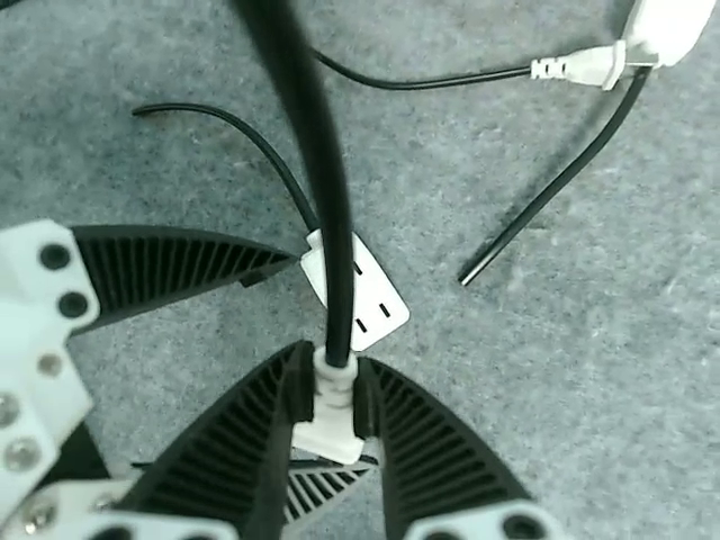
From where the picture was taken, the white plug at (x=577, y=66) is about 230 mm away.
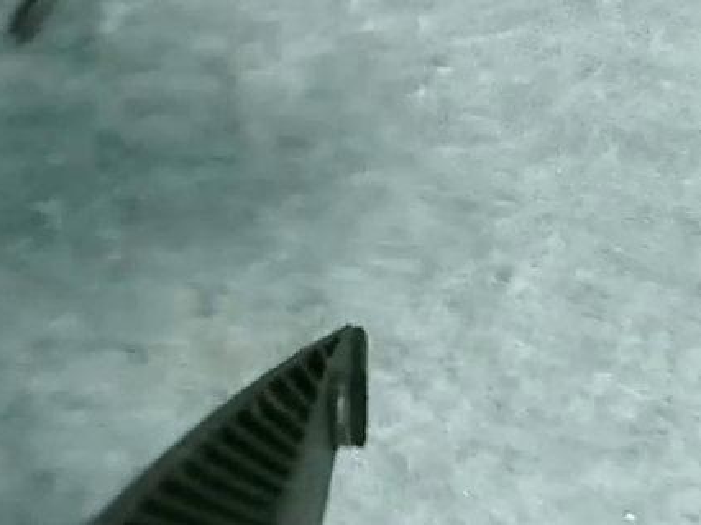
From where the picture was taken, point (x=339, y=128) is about 209 mm away.
